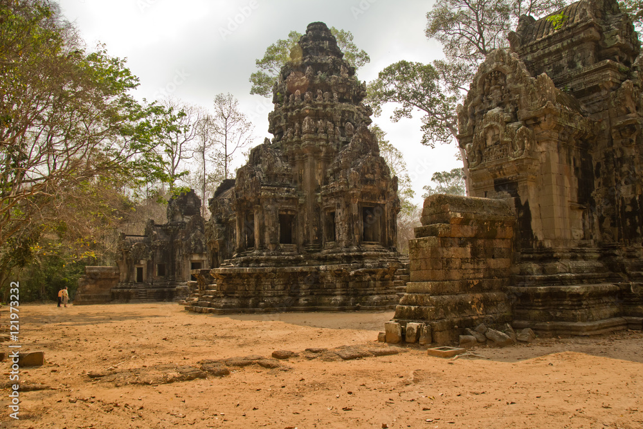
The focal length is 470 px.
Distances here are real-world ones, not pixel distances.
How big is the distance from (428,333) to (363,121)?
13.5 meters

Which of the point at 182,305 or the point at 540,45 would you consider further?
the point at 182,305

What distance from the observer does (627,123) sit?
862cm

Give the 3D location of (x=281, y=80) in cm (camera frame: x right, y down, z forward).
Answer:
(-171, -578, 2020)

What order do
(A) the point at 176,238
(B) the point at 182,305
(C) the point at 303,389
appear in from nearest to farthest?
(C) the point at 303,389
(B) the point at 182,305
(A) the point at 176,238

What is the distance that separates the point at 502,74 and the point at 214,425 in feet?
26.7

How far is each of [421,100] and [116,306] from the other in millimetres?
18305

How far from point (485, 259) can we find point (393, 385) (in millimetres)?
3598

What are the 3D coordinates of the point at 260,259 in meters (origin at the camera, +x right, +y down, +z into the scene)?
(-2.14, 1.56, 16.27)

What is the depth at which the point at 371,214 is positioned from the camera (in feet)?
57.4

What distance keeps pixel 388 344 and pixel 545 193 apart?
384 centimetres

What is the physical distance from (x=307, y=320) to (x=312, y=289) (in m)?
3.72

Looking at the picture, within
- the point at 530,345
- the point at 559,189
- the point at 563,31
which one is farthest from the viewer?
the point at 563,31

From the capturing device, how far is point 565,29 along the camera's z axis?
9.62 meters

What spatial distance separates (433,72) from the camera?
891 inches

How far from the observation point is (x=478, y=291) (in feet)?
24.7

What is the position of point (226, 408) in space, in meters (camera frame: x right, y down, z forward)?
(-0.86, 1.76, 4.27)

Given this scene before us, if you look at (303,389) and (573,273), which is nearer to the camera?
(303,389)

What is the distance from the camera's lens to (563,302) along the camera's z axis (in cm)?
743

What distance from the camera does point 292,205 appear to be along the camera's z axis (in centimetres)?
1748

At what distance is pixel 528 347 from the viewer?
21.7 ft

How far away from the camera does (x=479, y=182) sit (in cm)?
888

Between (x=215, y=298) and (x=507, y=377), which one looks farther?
(x=215, y=298)
